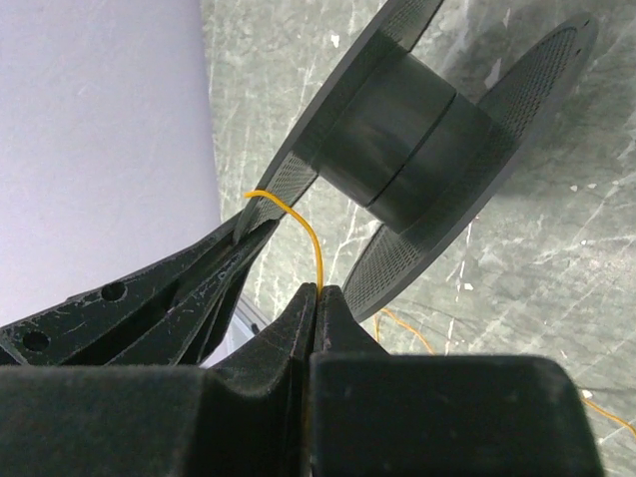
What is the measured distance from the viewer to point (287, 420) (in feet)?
0.18

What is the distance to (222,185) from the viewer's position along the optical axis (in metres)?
0.74

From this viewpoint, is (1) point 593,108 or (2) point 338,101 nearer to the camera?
(2) point 338,101

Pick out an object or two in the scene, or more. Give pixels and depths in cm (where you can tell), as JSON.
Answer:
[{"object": "spool", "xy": [407, 140], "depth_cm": 20.1}, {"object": "yellow cable", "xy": [318, 255]}]

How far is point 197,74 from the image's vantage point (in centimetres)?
69.1

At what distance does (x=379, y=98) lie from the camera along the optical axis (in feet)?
0.65

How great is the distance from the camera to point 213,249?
0.20 metres

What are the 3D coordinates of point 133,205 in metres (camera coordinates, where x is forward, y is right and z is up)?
(0.715, -0.298, 0.054)

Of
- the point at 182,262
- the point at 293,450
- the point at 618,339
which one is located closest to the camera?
the point at 293,450

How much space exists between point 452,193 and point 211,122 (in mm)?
598

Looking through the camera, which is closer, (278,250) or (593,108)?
(593,108)

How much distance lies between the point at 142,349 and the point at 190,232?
64.6 cm

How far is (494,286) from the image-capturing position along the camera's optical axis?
0.33 metres

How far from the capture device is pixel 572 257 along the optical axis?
277 millimetres

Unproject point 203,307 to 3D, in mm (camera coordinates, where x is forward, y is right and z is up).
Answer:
(187, -49, -29)

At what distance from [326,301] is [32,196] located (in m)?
0.66

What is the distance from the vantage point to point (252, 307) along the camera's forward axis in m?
0.78

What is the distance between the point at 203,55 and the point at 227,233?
0.57 metres
